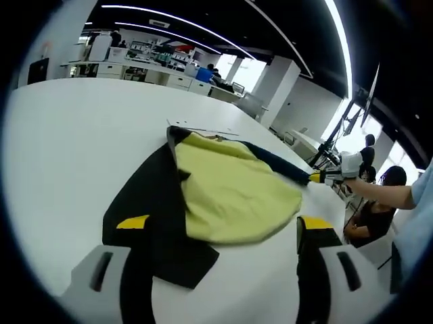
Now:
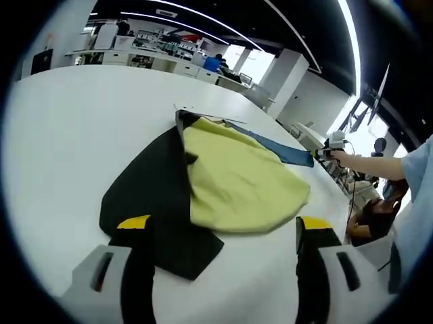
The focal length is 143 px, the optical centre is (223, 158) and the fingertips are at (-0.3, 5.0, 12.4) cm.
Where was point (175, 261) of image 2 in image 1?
[173, 272]
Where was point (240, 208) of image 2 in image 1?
[234, 220]
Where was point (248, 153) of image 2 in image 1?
[240, 166]
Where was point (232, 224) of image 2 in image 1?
[227, 236]
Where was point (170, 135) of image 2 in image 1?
[162, 152]
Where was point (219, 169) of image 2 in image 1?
[212, 184]
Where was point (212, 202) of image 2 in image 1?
[206, 216]
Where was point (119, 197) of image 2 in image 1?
[119, 213]
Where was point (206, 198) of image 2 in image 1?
[201, 212]
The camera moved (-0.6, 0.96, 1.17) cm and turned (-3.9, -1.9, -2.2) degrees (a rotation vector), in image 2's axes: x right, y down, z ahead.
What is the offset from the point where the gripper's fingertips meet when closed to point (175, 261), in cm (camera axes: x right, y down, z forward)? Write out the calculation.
In image 1: (173, 272)
Lens distortion: too large to triangulate
Estimated depth: about 11.3 cm
Right of the camera: about -5.0 cm
Down from the camera: about 10.7 cm
From the fingertips = (right, down, depth) - fingertips = (-5.0, 10.7, 11.3) - (-0.3, 5.0, 12.4) = (-4.7, 5.7, -1.1) cm
If I closed now, would that point be between the fingertips? no
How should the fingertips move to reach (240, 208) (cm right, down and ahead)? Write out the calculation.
In image 1: (234, 220)
Lens distortion: small
Without the rotation = (234, 220) rotated by (3.9, 1.9, 2.2) degrees = (236, 209)
Parallax in x = 236 - 240 = -4 px, too small to triangulate
Estimated depth: about 20.9 cm
Right of the camera: about 2.7 cm
Down from the camera: about 7.7 cm
From the fingertips = (right, down, depth) - fingertips = (2.7, 7.7, 20.9) - (-0.3, 5.0, 12.4) = (3.0, 2.7, 8.5) cm
If I closed now, would that point be between the fingertips? no
